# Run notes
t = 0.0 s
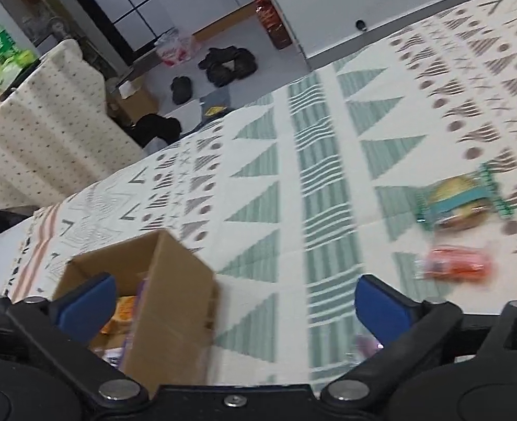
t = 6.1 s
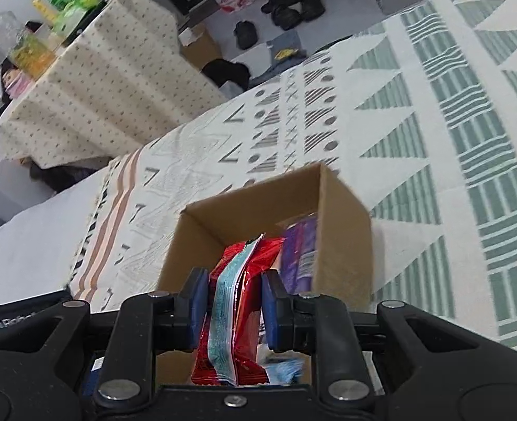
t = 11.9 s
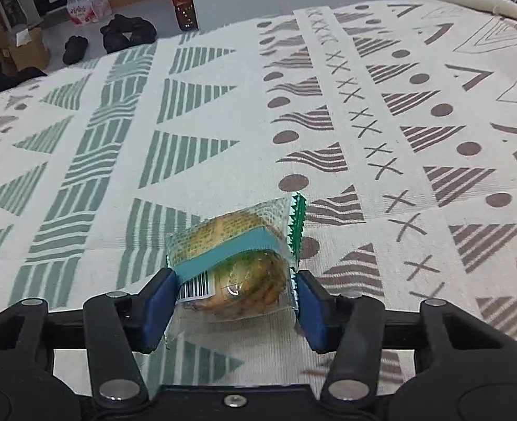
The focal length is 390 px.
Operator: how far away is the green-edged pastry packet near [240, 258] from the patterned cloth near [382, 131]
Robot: 0.173 m.
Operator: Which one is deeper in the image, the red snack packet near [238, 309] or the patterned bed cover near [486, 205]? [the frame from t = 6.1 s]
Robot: The patterned bed cover.
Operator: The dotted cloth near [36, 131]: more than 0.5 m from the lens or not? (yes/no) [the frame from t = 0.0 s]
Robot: Yes.
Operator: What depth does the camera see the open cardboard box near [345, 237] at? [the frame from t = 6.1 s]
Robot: 0.266 m.
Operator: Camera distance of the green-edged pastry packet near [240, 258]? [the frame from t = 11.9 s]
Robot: 0.131 m.
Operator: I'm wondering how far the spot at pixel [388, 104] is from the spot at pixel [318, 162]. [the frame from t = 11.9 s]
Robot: 0.084 m.
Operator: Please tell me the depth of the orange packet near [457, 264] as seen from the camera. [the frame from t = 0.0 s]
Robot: 0.267 m.
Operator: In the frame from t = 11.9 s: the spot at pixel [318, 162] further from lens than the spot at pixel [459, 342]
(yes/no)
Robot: Yes.
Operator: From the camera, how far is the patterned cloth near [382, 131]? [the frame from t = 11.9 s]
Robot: 0.260 m.
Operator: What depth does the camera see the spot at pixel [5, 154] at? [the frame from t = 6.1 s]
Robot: 0.903 m.
